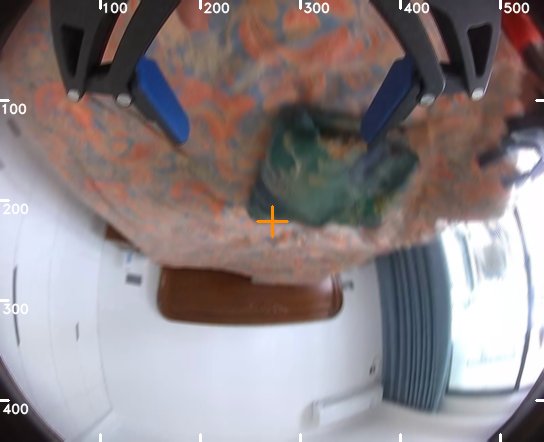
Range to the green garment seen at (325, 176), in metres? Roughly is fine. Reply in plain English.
In this image, the depth of the green garment seen at (325, 176) is roughly 0.3 m.
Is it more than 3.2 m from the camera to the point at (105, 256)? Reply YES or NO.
NO
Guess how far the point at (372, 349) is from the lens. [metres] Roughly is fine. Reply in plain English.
Relative to the camera, the point at (372, 349) sits at a depth of 1.9 m.
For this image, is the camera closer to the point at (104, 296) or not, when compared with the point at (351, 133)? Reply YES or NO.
NO
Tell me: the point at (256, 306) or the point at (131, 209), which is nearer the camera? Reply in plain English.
Between the point at (256, 306) and the point at (131, 209), the one closer to the camera is the point at (131, 209).
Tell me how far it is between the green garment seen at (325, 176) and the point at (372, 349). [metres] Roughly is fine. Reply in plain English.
From the green garment seen at (325, 176) to the point at (372, 349) it is 2.6 m.
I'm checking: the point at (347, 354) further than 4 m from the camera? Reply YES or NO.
NO
